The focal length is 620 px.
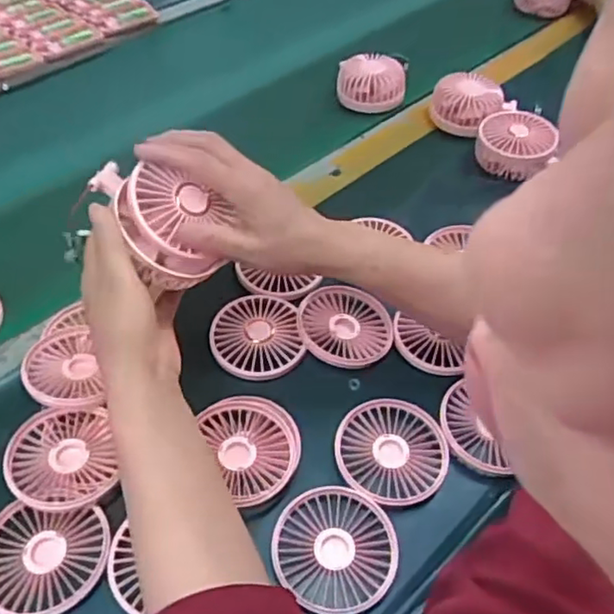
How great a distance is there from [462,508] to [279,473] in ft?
0.49

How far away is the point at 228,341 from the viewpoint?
0.55 m

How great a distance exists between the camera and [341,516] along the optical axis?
18.48 inches

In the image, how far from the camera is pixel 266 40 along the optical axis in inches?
37.44

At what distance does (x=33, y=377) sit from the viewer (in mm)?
493

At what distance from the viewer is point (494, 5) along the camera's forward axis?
3.307 ft

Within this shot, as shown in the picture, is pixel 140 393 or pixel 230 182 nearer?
pixel 140 393

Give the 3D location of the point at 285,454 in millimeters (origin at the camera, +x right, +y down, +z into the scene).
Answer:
(-17, 115, 484)

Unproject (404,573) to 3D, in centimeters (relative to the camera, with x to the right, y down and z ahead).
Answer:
(7.1, 19.5, 45.5)

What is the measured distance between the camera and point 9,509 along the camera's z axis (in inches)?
17.78

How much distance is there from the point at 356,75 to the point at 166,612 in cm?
65.7

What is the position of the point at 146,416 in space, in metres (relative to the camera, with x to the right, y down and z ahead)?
(-0.103, 0.071, 0.398)

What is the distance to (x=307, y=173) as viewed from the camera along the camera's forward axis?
0.70 m

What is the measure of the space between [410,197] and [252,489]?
14.69 inches

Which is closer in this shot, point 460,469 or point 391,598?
point 391,598

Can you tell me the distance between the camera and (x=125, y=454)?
38.7cm

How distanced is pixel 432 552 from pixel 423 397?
0.410ft

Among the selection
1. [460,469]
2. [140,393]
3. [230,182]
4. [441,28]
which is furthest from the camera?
[441,28]

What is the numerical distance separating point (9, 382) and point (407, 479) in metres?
0.33

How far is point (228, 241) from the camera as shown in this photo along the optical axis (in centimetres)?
43.7

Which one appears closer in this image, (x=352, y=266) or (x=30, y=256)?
(x=352, y=266)

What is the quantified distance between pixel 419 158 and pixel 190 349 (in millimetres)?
372

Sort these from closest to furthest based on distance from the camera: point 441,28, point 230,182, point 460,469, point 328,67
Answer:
point 230,182
point 460,469
point 328,67
point 441,28
